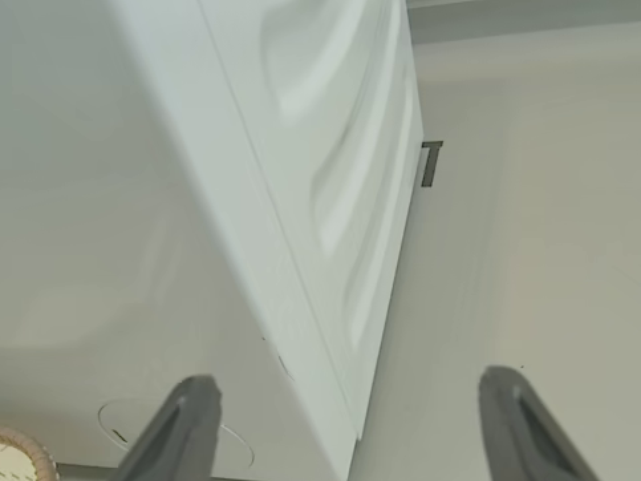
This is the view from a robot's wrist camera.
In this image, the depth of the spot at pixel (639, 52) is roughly 29.3 inches.
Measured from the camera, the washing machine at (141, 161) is 10.0 inches away.
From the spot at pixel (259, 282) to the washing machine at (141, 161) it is 3.2 inches.
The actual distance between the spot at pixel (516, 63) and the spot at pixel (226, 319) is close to 23.8 inches.
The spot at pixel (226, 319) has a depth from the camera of 12.4 inches.
